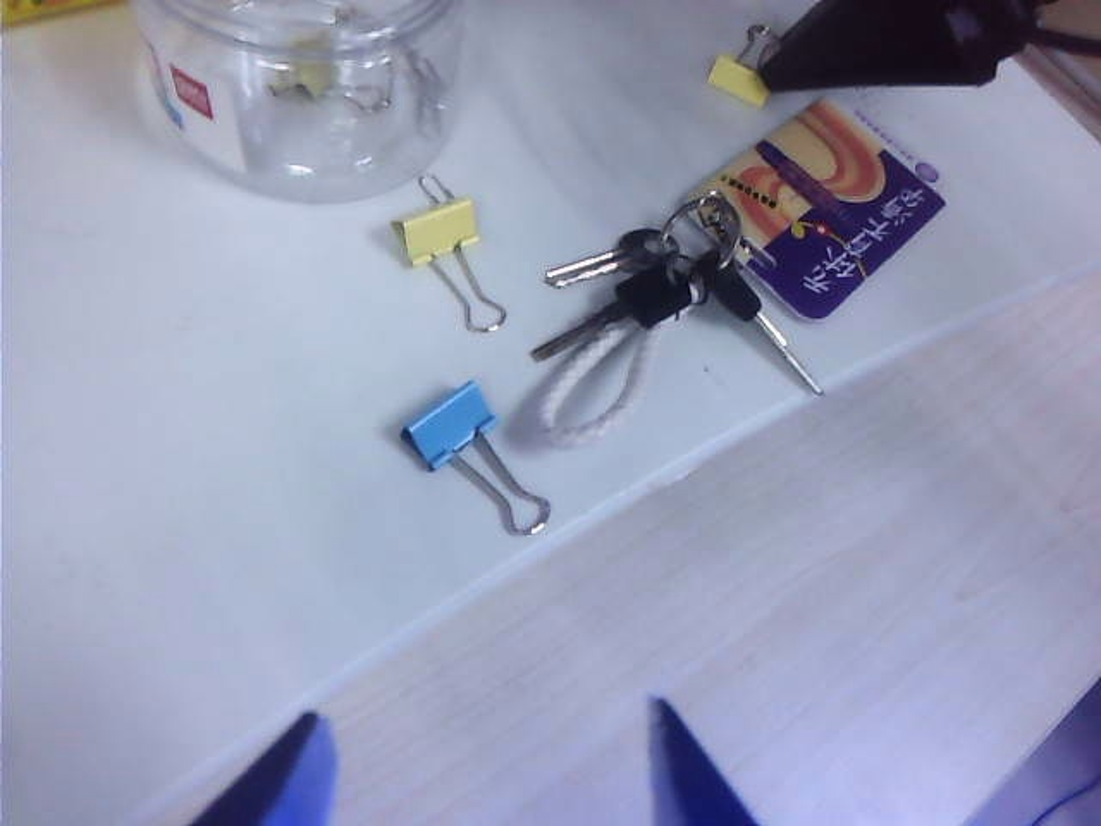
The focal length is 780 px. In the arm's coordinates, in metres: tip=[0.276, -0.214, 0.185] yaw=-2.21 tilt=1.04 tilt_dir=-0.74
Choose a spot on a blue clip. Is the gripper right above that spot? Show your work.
Blue clip: at (456, 422)
Where the gripper would land: (427, 814)
Error right in the picture ≈ -0.006 m (as if seen from straight overhead; perspective puts the point's pixel right of the landing spot)
Error up in the picture ≈ 0.098 m
Picture right, in the arm's axes = (cos(yaw), sin(yaw)) = (cos(-2.21), sin(-2.21)) = (-0.597, -0.803)
Picture up, in the arm's axes = (-sin(yaw), cos(yaw)) = (0.803, -0.597)
Move = error right × picture right + error up × picture up = -0.006 × (-0.597, -0.803) + 0.098 × (0.803, -0.597) = (0.082, -0.054) m
Target = tip + move = (0.276, -0.214) + (0.082, -0.054) = (0.358, -0.268) m
Distance to move = √(0.082² + (-0.054)²) = 0.098 m
Lined up (within 0.02 m)? 0.098 ≥ 0.02, so no
